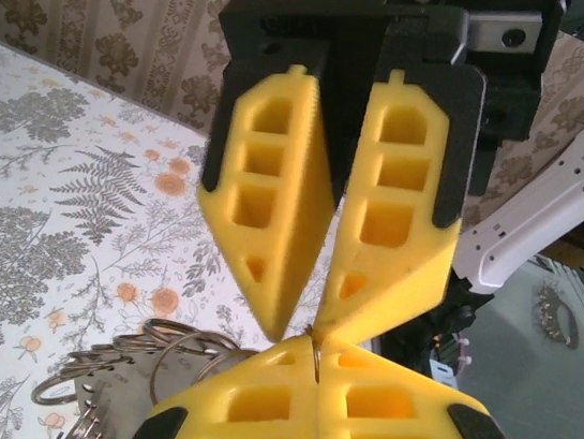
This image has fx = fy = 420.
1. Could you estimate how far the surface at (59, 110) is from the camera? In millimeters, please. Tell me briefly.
The distance from the camera to the surface at (59, 110) is 561 mm.
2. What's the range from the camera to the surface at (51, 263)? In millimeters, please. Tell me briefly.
The distance from the camera to the surface at (51, 263) is 422 mm.
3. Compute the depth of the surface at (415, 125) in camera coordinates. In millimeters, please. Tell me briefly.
Along the camera's viewing axis, the surface at (415, 125) is 98 mm out.
